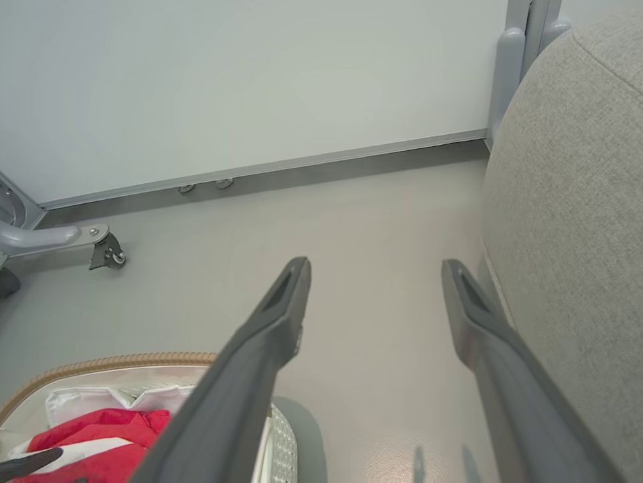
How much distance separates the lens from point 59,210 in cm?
87.1

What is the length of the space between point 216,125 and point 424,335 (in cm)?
47.5

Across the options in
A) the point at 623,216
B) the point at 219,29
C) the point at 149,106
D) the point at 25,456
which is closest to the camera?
the point at 623,216

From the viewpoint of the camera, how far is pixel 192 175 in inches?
26.11

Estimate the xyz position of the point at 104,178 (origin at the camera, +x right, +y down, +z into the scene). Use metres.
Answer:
(-0.417, -0.123, 0.683)

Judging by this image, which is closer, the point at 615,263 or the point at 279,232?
the point at 615,263

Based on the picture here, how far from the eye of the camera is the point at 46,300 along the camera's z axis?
0.66 metres

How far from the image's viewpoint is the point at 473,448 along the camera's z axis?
1.072 ft

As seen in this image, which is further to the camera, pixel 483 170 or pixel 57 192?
pixel 57 192

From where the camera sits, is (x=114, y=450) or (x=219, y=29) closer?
(x=114, y=450)

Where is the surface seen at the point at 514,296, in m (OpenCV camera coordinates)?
(0.165, 0.048, 0.264)

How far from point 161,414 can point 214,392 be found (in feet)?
1.22

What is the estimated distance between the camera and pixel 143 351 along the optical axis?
0.53 m

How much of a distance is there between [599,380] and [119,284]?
703 millimetres

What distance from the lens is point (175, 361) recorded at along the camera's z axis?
0.33 metres

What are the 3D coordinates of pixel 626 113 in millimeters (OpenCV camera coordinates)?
(160, -68, 151)

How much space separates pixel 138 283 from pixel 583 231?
0.67 meters

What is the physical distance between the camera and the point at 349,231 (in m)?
0.57

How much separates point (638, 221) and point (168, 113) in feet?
2.04

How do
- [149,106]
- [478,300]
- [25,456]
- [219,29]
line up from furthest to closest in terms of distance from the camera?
1. [149,106]
2. [219,29]
3. [25,456]
4. [478,300]

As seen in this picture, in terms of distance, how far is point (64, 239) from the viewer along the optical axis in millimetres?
634

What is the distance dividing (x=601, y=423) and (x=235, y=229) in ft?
1.97

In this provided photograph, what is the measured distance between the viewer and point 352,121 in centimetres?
55.4
